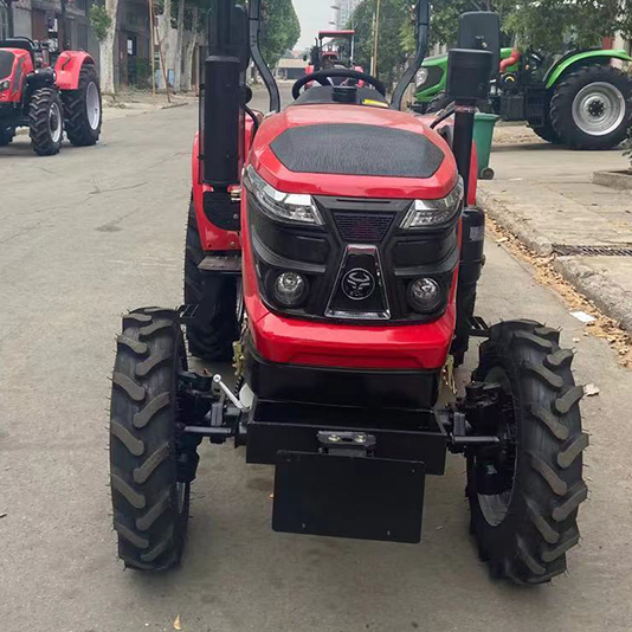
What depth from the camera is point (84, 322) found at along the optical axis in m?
5.94

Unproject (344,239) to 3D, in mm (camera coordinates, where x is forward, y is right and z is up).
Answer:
(2792, 87, 230)

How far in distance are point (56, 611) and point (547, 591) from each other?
1607mm

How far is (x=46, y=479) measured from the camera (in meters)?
3.79

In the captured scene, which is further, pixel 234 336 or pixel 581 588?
pixel 234 336

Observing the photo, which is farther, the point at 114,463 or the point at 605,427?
the point at 605,427

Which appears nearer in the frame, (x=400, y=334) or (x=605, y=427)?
(x=400, y=334)

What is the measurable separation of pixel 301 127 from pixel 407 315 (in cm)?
75

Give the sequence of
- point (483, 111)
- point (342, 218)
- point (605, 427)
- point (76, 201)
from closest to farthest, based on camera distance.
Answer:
point (342, 218)
point (605, 427)
point (76, 201)
point (483, 111)

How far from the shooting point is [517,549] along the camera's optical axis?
2.98 metres

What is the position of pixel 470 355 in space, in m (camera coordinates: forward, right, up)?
(5.52, 0.91, -0.23)

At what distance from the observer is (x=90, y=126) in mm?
17239

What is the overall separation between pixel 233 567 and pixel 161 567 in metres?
0.28

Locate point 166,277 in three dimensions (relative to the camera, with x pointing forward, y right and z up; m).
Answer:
(7.01, -1.14, 0.29)

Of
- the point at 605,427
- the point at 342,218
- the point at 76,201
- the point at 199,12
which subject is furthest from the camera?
the point at 199,12

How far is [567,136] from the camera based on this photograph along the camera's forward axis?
16.5m

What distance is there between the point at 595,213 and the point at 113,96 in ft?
90.9

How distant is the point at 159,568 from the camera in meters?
3.05

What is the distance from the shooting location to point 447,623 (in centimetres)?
296

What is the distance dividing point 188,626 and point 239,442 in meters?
0.60

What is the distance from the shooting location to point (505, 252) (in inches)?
336

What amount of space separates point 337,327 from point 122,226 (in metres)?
6.71

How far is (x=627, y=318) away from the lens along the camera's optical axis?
6034 mm
